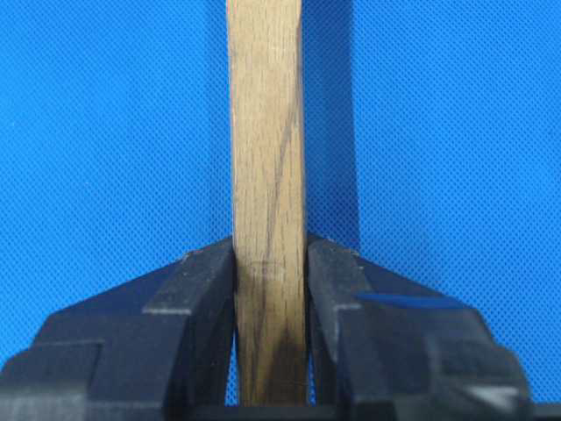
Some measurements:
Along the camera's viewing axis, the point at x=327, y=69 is 7 in out.
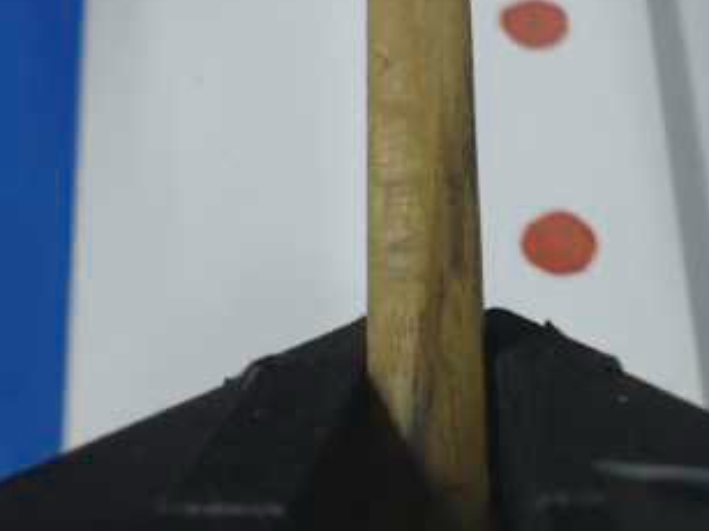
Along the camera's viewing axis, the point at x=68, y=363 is 14 in out.
